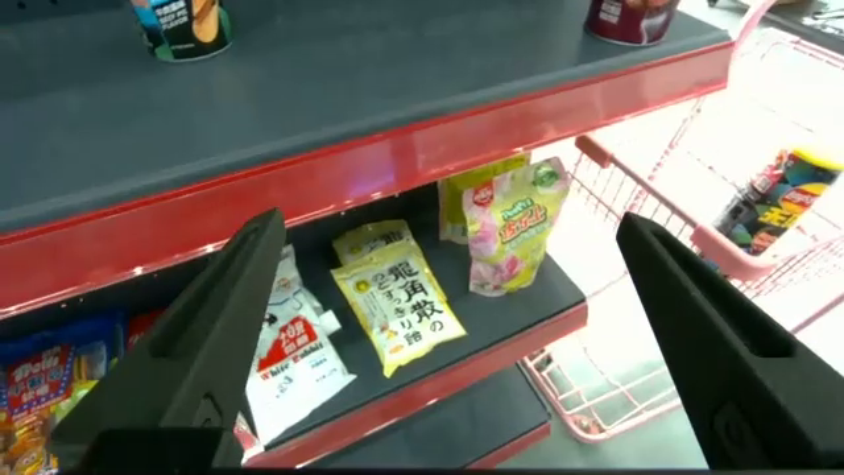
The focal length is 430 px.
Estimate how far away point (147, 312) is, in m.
0.65
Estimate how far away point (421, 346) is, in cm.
60.1
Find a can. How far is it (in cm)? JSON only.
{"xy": [778, 198], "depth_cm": 48.3}
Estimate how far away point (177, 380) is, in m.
0.07
